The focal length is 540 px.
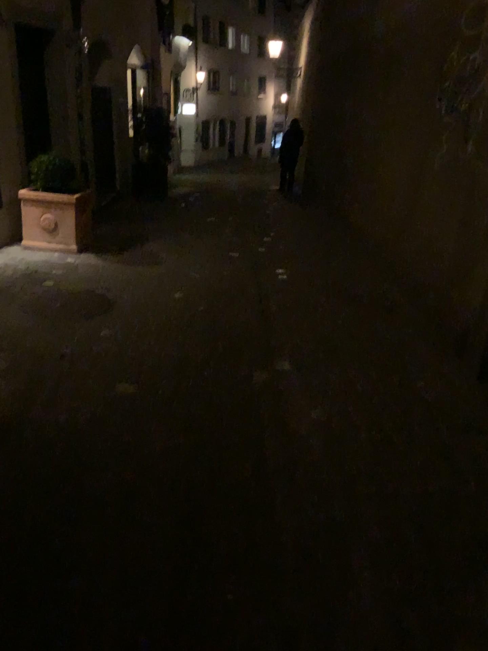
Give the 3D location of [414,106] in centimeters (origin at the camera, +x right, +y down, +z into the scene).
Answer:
(138, -170, 435)

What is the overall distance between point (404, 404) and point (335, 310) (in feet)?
4.60

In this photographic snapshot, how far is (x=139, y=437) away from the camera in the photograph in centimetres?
239

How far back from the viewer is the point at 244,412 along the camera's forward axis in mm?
2670

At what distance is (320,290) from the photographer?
179 inches

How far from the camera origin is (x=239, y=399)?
279cm

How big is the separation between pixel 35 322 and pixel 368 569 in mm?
2688

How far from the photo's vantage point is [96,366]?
302 cm

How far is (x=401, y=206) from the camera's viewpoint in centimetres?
457

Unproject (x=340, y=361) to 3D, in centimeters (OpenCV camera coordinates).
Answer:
(59, 26, 324)

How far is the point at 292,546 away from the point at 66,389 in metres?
1.47

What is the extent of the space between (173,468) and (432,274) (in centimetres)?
233

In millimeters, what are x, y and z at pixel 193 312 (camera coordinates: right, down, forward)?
(-362, -41, 3922)

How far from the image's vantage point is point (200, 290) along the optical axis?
445cm

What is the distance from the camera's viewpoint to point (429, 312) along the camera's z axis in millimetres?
3648

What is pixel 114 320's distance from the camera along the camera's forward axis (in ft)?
12.1

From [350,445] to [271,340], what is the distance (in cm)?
121

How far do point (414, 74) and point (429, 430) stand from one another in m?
3.13
